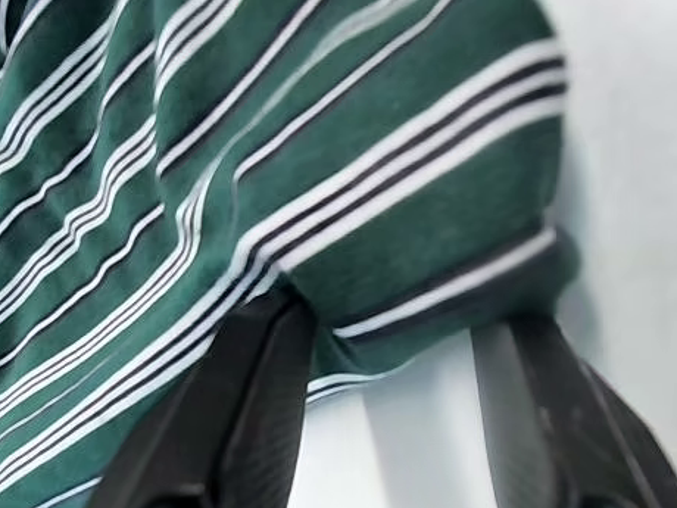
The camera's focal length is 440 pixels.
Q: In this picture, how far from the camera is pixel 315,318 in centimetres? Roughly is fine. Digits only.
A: 9
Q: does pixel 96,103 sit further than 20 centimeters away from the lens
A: nope
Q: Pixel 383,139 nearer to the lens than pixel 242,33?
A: yep
